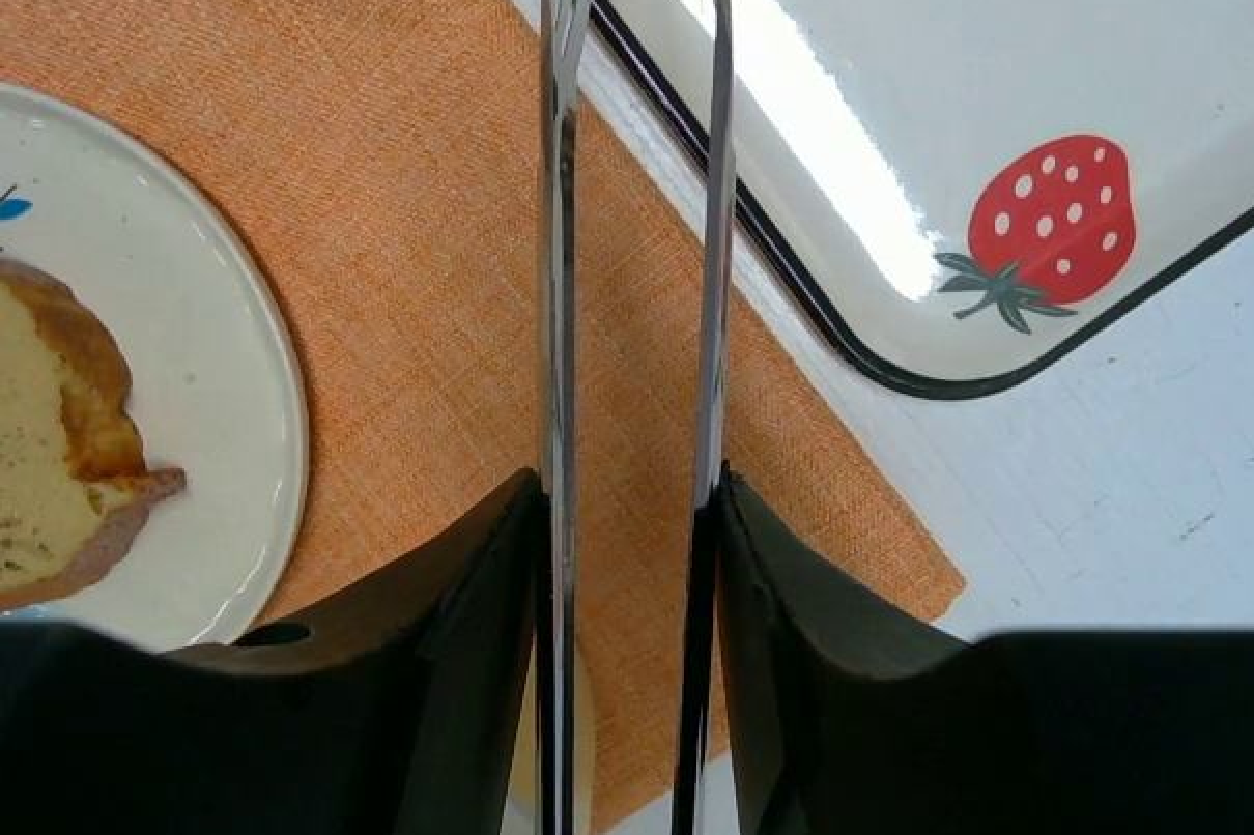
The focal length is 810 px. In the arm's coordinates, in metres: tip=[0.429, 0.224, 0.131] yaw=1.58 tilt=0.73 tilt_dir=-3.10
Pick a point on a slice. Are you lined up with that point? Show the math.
Slice: at (79, 494)
Going straight down, the gripper lands at: (655, 401)
Gap right in the image: about -0.169 m
Gap up in the image: about -0.026 m
Image right, in the arm's axes = (cos(yaw), sin(yaw)) = (cos(1.58), sin(1.58)) = (-0.009, 1.000)
Image up, in the arm's axes = (-sin(yaw), cos(yaw)) = (-1.000, -0.009)
Move = gap right * image right + gap up * image up = -0.169 * (-0.009, 1.000) + (-0.026) * (-1.000, -0.009) = (0.028, -0.169) m
Target = tip + move = (0.429, 0.224) + (0.028, -0.169) = (0.457, 0.055) m
Distance to move = sqrt(0.028^2 + (-0.169)^2) = 0.171 m
Lined up (within 0.02 m)? 0.171 >= 0.02, so no
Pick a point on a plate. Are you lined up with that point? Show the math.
Plate: at (98, 210)
Going straight down, the gripper lands at: (655, 401)
Gap right in the image: about -0.168 m
Gap up in the image: about 0.057 m
Image right, in the arm's axes = (cos(yaw), sin(yaw)) = (cos(1.58), sin(1.58)) = (-0.009, 1.000)
Image up, in the arm's axes = (-sin(yaw), cos(yaw)) = (-1.000, -0.009)
Move = gap right * image right + gap up * image up = -0.168 * (-0.009, 1.000) + 0.057 * (-1.000, -0.009) = (-0.055, -0.169) m
Target = tip + move = (0.429, 0.224) + (-0.055, -0.169) = (0.374, 0.055) m
Distance to move = sqrt((-0.055)^2 + (-0.169)^2) = 0.178 m
Lined up (within 0.02 m)? 0.178 >= 0.02, so no
